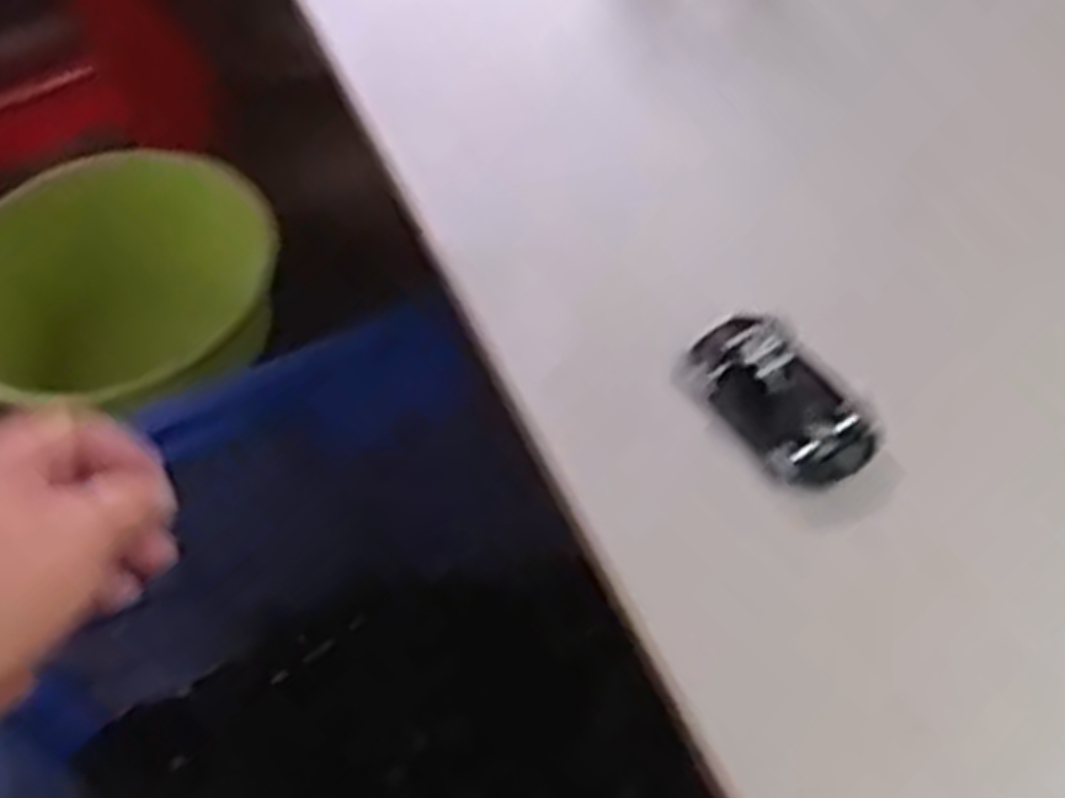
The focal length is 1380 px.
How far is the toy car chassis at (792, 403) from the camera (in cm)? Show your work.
Opposite edges: (709, 330), (851, 479)
Actual span ~ 6.0 cm
Span in the image = sqrt((851 - 709)**2 + (479 - 330)**2) = 206 px
Distance = focal length * actual span / span in the image = 1380 * 6.0 / 206 = 40.2 cm
